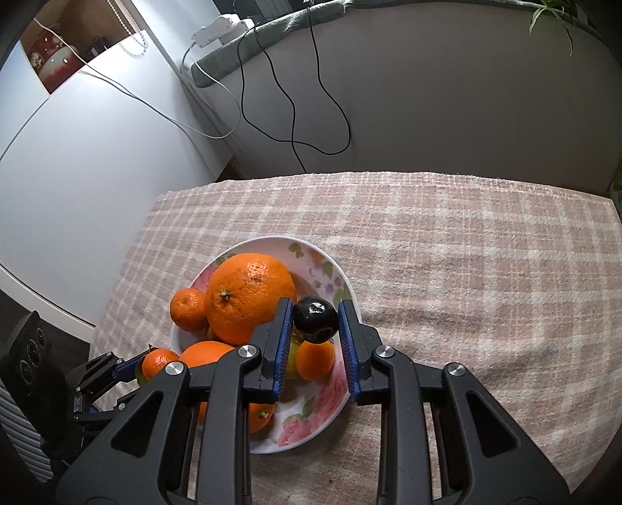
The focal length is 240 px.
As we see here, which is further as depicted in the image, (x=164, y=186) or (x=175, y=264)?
(x=164, y=186)

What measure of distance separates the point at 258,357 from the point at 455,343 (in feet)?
0.45

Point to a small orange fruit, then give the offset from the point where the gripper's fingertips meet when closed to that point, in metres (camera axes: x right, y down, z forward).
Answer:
(315, 359), offset (0.001, 0.032, 0.003)

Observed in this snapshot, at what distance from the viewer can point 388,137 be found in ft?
1.61

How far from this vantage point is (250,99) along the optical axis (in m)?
0.48

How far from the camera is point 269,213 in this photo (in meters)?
0.28

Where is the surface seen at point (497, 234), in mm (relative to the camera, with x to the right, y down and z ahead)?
(161, -9, 162)

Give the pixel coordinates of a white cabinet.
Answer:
(78, 155)

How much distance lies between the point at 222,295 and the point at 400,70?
46.6cm

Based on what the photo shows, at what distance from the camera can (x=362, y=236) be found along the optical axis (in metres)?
0.21

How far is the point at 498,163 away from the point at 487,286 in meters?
0.46

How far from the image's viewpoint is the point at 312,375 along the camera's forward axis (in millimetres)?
132

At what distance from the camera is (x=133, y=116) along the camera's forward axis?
37.9 centimetres

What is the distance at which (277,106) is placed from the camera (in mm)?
479

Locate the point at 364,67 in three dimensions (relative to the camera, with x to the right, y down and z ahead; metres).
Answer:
(0.099, -0.338, 0.356)

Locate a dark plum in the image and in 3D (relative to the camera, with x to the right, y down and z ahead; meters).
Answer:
(315, 319), at (0.001, 0.037, 0.113)

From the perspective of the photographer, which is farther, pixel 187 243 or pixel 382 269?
pixel 187 243

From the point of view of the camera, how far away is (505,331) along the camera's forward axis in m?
0.12

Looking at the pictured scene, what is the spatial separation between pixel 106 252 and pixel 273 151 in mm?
493

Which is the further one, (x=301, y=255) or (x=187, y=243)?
(x=187, y=243)
